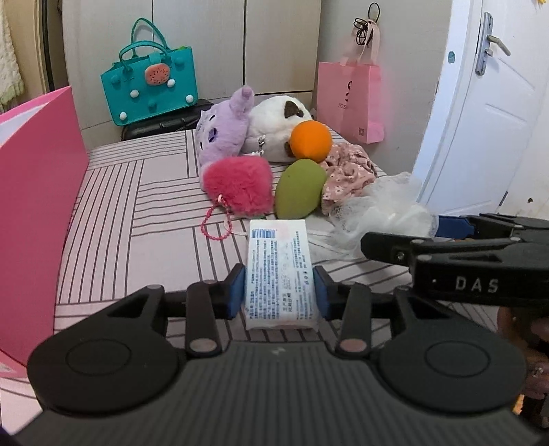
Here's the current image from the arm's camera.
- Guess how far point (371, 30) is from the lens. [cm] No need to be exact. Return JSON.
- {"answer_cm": 65}
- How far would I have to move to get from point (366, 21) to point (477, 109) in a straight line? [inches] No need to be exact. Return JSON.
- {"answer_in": 19}
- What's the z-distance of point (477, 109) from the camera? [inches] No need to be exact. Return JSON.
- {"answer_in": 24}
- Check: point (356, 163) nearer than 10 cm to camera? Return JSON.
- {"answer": false}
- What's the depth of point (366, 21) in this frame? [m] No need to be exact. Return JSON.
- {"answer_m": 0.64}
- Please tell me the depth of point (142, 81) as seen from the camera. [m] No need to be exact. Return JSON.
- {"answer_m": 0.63}
